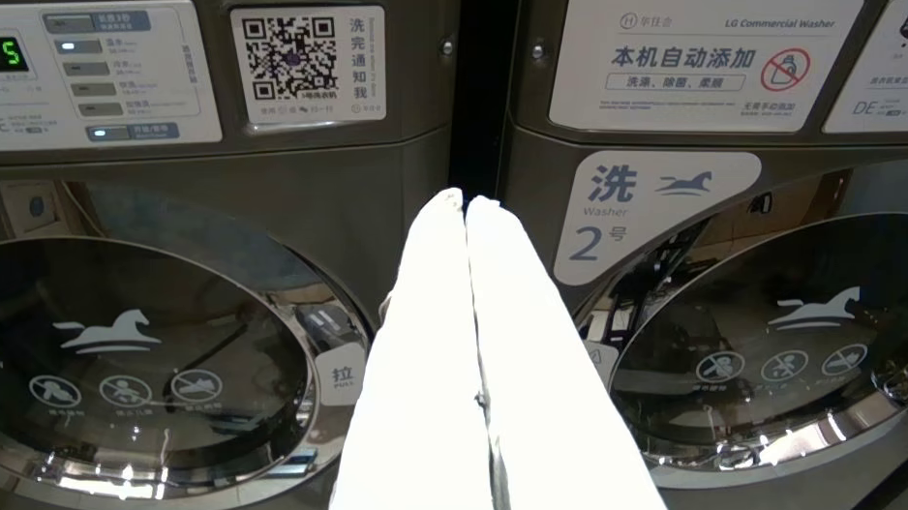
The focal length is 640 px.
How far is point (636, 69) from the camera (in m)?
0.456
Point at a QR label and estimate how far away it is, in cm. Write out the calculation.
Location: (309, 46)
Edges: (241, 66), (385, 62)
Span in the image = sqrt((385 - 241)^2 + (66 - 62)^2) = 144 px
Real span ≈ 10.0 cm
Depth = focal length * real span / span in the image = 640 * 10.0 / 144 = 44.4 cm
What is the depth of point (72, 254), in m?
0.559
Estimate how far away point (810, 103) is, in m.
0.475
